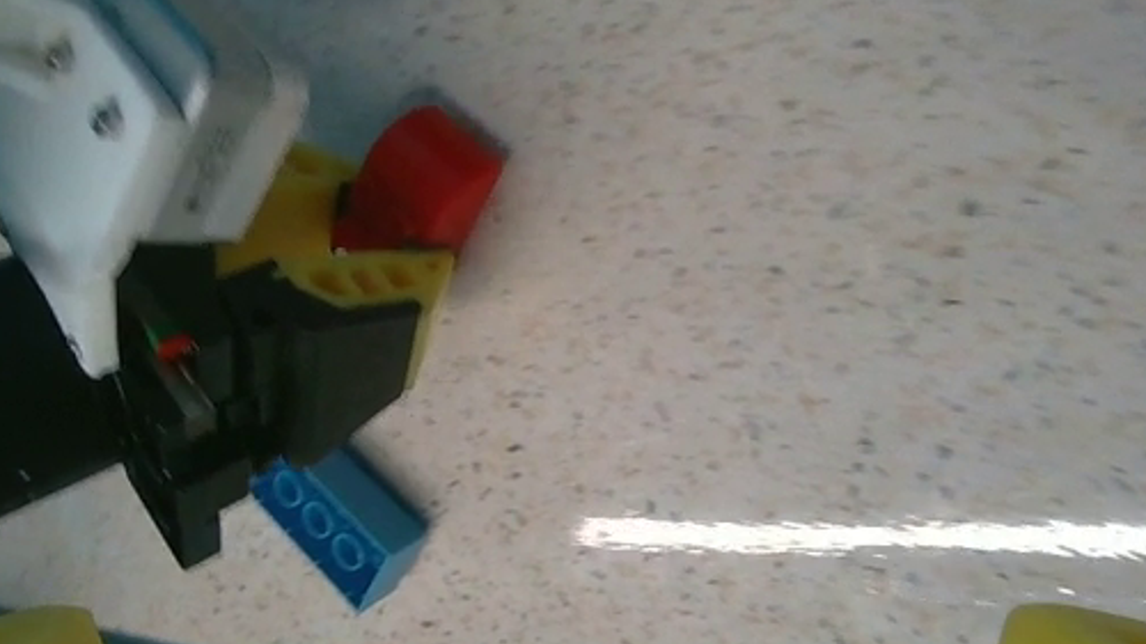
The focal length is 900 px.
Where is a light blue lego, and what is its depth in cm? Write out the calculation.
Position in the image: (342, 514)
Edges: (303, 552), (383, 479)
Size in pixels = sqrt((383 - 303)^2 + (552 - 479)^2) = 108 px
Physical size: about 3.9 cm
Distance from the camera = focal length * physical size / size in pixels = 900 * 3.9 / 108 = 32.5 cm
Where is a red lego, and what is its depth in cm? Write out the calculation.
Position in the image: (425, 182)
Edges: (363, 165), (476, 221)
Size in pixels = sqrt((476 - 363)^2 + (221 - 165)^2) = 126 px
Physical size: about 3.6 cm
Distance from the camera = focal length * physical size / size in pixels = 900 * 3.6 / 126 = 25.7 cm
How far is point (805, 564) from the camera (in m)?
0.237
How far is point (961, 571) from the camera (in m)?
0.215
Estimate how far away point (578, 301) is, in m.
0.258
